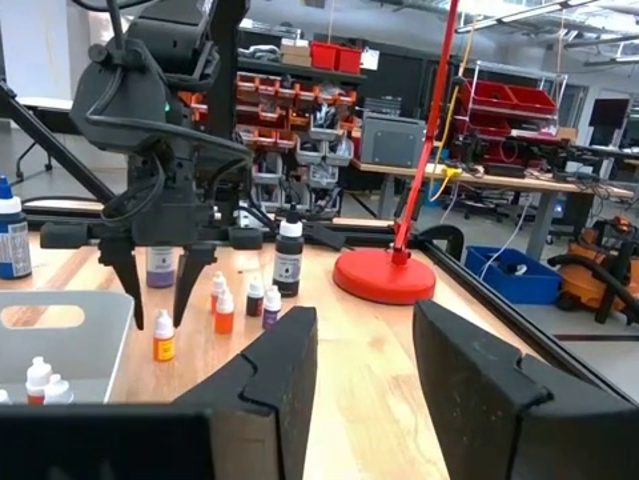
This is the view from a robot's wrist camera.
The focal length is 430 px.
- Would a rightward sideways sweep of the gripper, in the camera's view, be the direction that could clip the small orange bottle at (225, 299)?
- no
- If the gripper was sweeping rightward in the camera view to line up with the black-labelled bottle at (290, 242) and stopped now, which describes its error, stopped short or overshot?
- overshot
